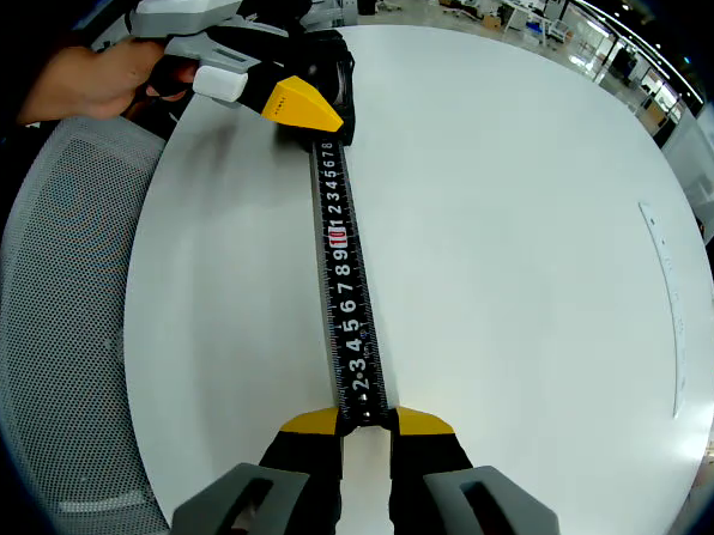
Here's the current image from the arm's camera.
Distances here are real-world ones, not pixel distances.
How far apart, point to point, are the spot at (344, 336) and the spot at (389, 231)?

The Euclidean distance from the spot at (344, 336) to the spot at (389, 231) measures 7.2 cm.

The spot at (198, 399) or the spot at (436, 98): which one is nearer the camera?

Between the spot at (436, 98) and the spot at (198, 399), the nearer to the camera turns out to be the spot at (198, 399).

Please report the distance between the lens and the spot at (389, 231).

Looking through the camera, the spot at (389, 231) is about 15.4 cm away.

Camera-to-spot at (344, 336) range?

The camera sees the spot at (344, 336) at a depth of 11.5 cm.

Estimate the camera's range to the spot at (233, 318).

The estimated depth of the spot at (233, 318) from the camera is 14.1 cm.

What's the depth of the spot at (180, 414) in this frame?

In this image, the depth of the spot at (180, 414) is roughly 12.1 cm.

